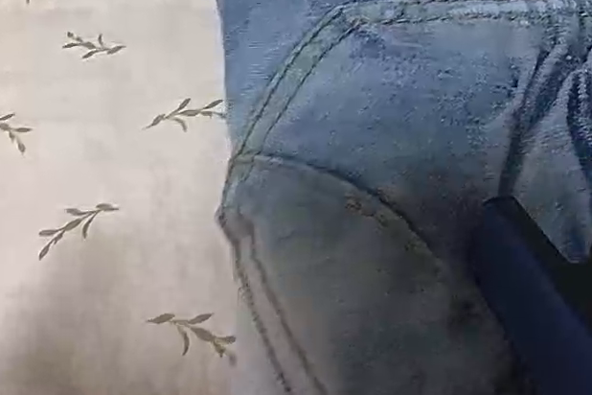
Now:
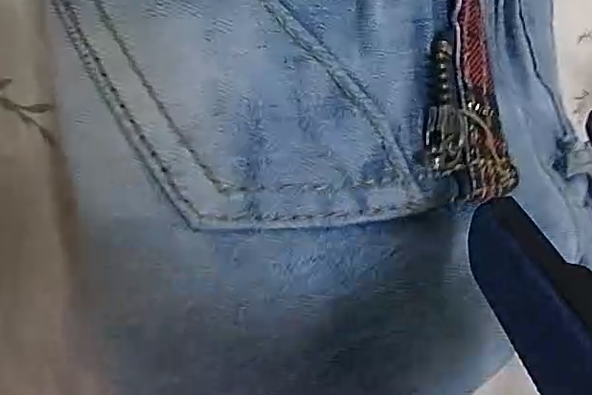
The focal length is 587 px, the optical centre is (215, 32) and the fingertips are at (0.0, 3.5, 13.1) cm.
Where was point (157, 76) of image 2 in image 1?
[286, 304]
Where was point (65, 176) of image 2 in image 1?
out of view
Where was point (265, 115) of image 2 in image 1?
[386, 338]
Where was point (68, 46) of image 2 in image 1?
[234, 280]
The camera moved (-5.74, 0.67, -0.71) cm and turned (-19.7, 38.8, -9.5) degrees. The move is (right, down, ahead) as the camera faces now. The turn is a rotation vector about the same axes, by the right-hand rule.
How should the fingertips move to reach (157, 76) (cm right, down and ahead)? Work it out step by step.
Same point in image 1: (286, 304)
Lens distortion: significant, but it mostly cancels in the depth
With the camera's turn undone = (286, 304) rotated by (19.7, -38.8, 9.5) degrees = (-174, 78)
Shift in x = -174 - 157 = -331 px
Pixels from centre = -174 - 215 = -389 px
Depth = (focal length · move right - pixels from centre · move ahead) / shift = (587 · (-5.74) - (-389) · (-0.71)) / (-331) = (-3369.38 - 276.19) / (-331) = -3645.57 / (-331) = 11.0 cm
Right of the camera = (x - centre x) · depth / focal length = (157 - 215) · 11.0 / 587 = -1.1 cm
Down from the camera = (y - centre y) · depth / focal length = (76 - 32) · 11.0 / 587 = 0.8 cm
From the fingertips = (right, down, depth) - fingertips = (-1.1, 0.8, 11.0) - (0.0, 3.5, 13.1) = (-1.1, -2.7, -2.1) cm
Would the fingertips close on that exact spot? no
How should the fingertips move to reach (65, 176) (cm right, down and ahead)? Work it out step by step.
Same point in image 1: out of view, so can't triangulate
Depth by eye ≈ 12.9 cm
Right of the camera ≈ -3.4 cm
Down from the camera ≈ 3.3 cm
From the fingertips = (right, down, depth) - fingertips = (-3.4, 3.3, 12.9) - (0.0, 3.5, 13.1) = (-3.4, -0.2, -0.2) cm
Would the fingertips close on that exact spot? maybe
